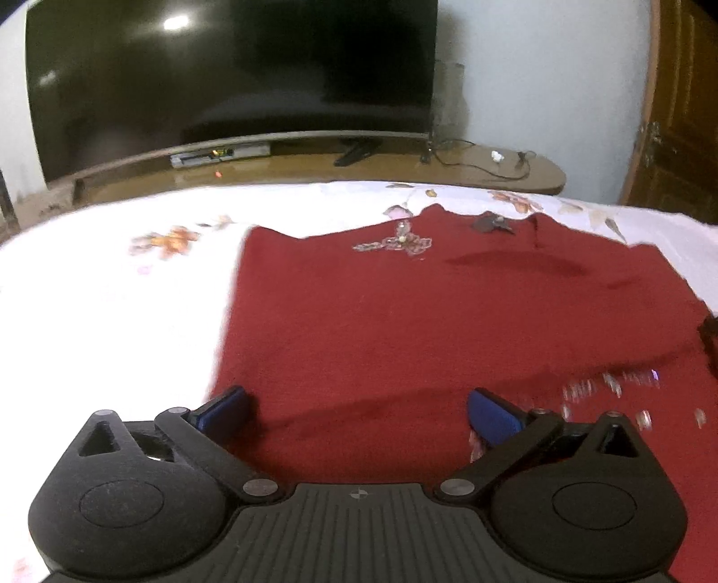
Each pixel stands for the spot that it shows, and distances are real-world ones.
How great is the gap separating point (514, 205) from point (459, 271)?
0.200 m

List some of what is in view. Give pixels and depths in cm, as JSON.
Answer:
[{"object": "small dark tag", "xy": [491, 224], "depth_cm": 30.6}]

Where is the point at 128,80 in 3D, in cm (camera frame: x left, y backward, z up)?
(59.4, -55.6, 59.2)

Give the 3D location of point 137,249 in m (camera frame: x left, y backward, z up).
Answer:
(0.207, -0.263, 0.057)

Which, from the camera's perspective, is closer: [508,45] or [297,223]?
[297,223]

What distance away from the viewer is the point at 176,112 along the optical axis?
65.3 cm

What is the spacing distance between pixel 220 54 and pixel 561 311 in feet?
2.779

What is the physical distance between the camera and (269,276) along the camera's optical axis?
221mm

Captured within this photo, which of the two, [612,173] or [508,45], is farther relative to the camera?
[612,173]

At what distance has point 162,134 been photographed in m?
0.684

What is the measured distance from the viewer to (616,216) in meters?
0.390

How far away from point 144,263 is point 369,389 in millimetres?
224

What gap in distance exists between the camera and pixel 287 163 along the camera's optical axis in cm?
74.6

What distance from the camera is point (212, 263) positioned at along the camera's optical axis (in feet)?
0.823

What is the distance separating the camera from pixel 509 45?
2.515 ft

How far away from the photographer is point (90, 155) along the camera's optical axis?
66.7cm

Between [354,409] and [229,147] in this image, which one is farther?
[229,147]

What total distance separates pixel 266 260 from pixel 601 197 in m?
1.496
